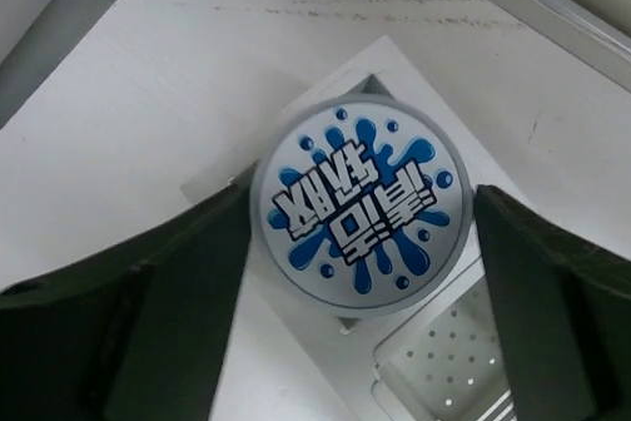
Check whether the white slatted box near (x=378, y=366) sits less than 5 inches away from the jaw tips. yes
